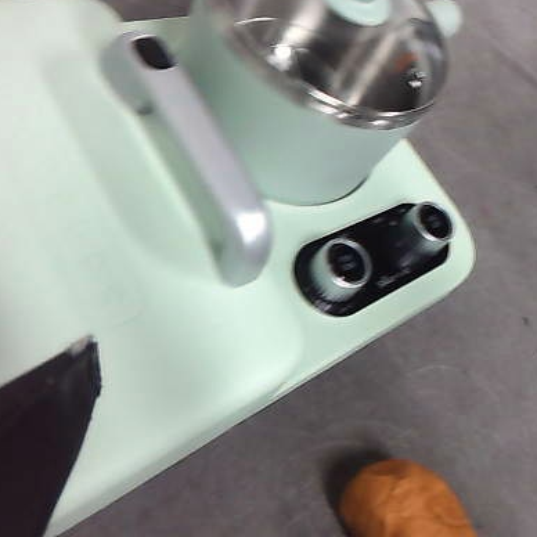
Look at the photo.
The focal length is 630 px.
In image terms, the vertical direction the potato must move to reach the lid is up.
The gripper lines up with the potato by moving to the right.
